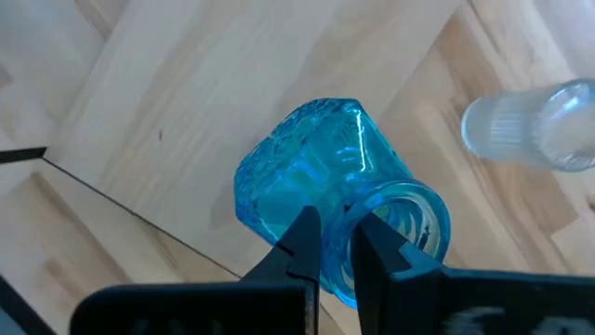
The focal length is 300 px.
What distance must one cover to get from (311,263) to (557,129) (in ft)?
0.667

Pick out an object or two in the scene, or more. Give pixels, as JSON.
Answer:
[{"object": "textured translucent blue glass vase", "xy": [311, 172]}]

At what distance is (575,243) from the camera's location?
295 mm

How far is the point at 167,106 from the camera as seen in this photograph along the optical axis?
22.1 cm

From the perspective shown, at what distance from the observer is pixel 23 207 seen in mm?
274

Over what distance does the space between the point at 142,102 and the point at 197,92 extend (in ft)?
0.135

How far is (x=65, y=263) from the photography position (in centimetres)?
28.2

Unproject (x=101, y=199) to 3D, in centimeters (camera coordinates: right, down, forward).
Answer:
(-18.6, 3.0, 27.5)

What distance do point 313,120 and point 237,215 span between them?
52 mm

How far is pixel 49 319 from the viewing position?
0.943 ft

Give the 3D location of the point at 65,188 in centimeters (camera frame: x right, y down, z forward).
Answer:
(-21.8, 1.9, 27.3)

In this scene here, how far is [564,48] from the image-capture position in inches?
10.57

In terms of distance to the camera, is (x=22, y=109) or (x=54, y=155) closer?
(x=54, y=155)

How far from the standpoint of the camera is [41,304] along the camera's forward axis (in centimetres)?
28.7

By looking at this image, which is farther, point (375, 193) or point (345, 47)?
point (345, 47)

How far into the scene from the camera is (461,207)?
0.286 metres

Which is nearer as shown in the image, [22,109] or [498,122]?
[498,122]

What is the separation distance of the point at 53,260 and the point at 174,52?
23.2 centimetres
